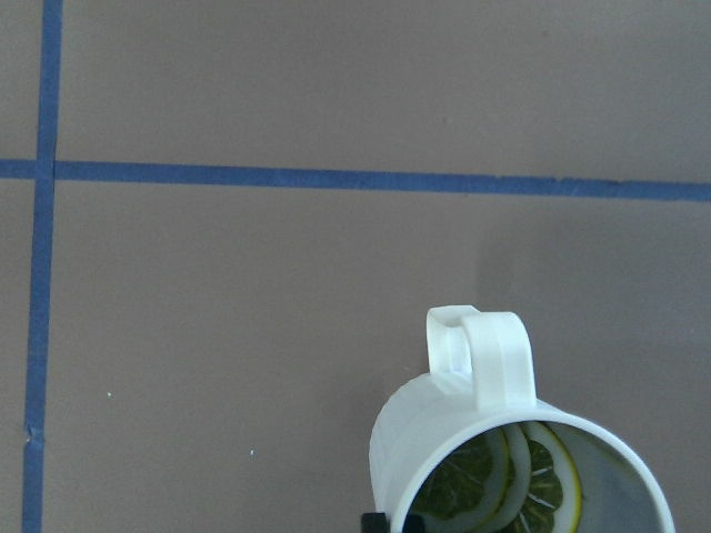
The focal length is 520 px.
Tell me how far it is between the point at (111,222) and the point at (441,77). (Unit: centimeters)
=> Somewhere around 18.9 centimetres.
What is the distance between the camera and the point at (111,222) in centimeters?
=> Looks like 26.6 centimetres.
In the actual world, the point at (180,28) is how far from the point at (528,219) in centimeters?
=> ~20.9 centimetres
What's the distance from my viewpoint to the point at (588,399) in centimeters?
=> I'd estimate 27.6 centimetres.
